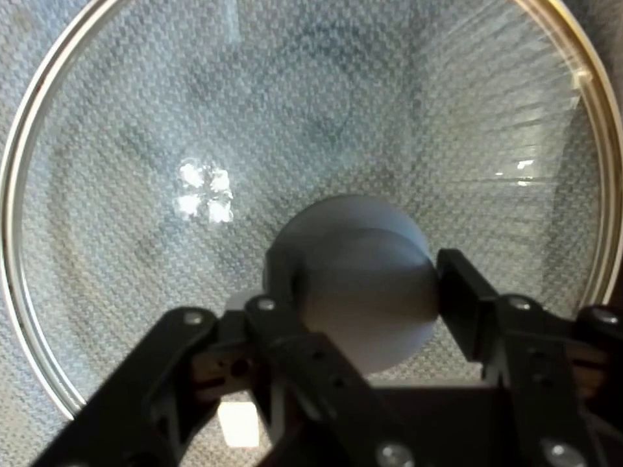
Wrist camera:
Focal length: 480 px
In the real scene, the point at 291,159 and the point at 138,196 are separated by 7.3 cm, point to point.
As for the point at 7,254 and the point at 561,111, the farther away is the point at 561,111.
The depth at the point at 109,188 is 21.3 cm.
Straight-line distance, the point at 109,188 to the point at 561,111: 20.3 cm.
The range from the camera to the point at 78,292 is 22.5 cm.
The camera's distance to the point at 138,196 comes out to 21.5 cm.
The straight-line distance between the point at 78,292 and the point at 7,254 is 5.3 cm.
The distance from the camera to the point at 291,159 is 21.5 cm.
